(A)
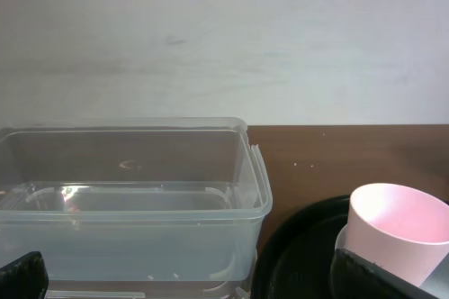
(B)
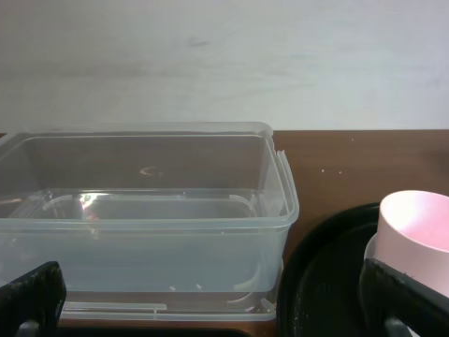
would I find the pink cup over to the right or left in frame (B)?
right

